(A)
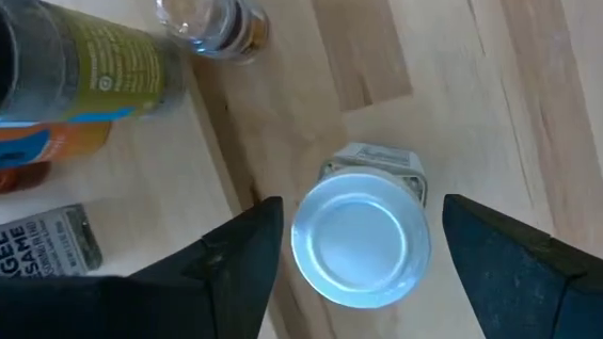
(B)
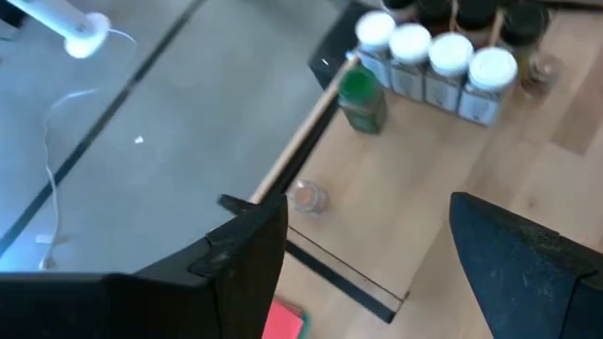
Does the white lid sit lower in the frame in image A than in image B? yes
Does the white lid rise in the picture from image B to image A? no
